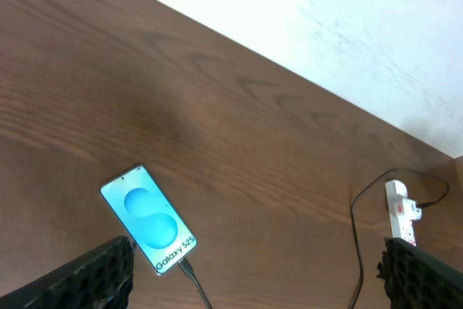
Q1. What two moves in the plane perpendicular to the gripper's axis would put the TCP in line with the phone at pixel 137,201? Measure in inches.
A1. Left 6.6 inches, then down 6.2 inches.

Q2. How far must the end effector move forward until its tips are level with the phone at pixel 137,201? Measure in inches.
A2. 9.8 inches.

